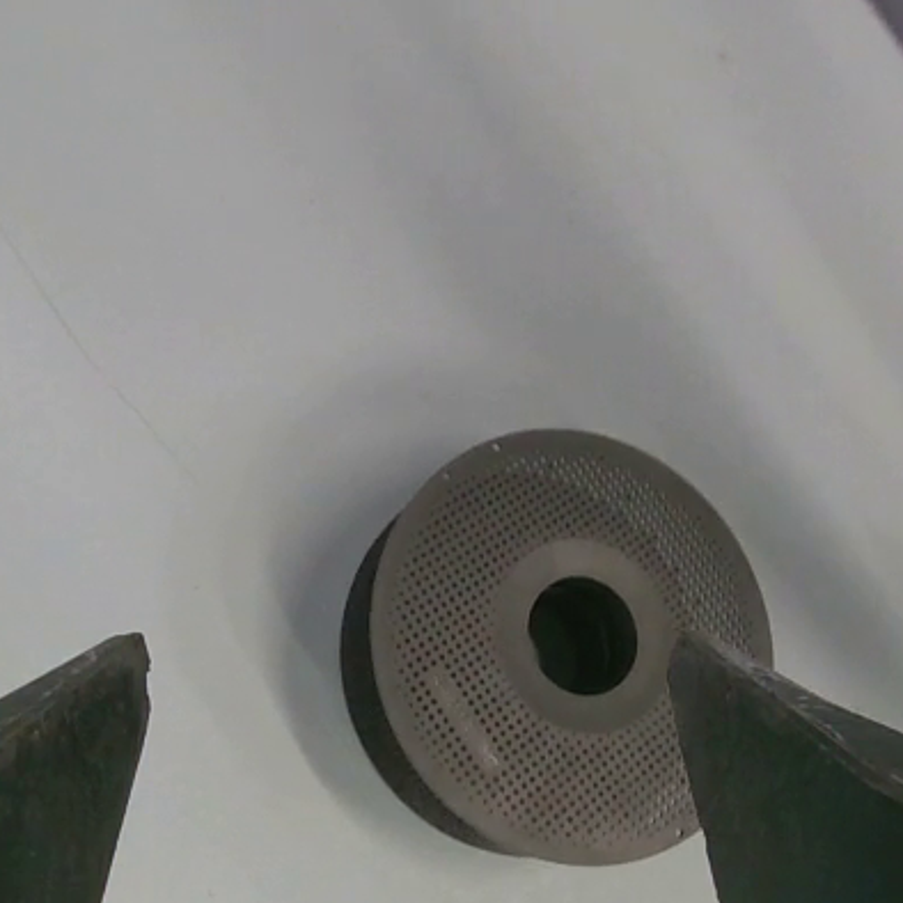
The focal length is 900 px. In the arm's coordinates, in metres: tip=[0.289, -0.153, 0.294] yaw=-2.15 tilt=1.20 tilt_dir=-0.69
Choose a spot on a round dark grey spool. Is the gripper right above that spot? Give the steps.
Round dark grey spool: at (519, 606)
Where the gripper would land: (252, 748)
Error right in the image ≈ 0.109 m
Error up in the image ≈ 0.060 m
Image right, in the arm's axes = (cos(yaw), sin(yaw)) = (cos(-2.15), sin(-2.15)) = (-0.547, -0.837)
Image up, in the arm's axes = (-sin(yaw), cos(yaw)) = (0.837, -0.547)
Move = error right * image right + error up * image up = 0.109 * (-0.547, -0.837) + 0.060 * (0.837, -0.547) = (-0.009, -0.124) m
Goal = tip + move = (0.289, -0.153) + (-0.009, -0.124) = (0.280, -0.277) m
Distance to move = sqrt((-0.009)^2 + (-0.124)^2) = 0.124 m
Lined up (within 0.02 m)? 0.124 >= 0.02, so no
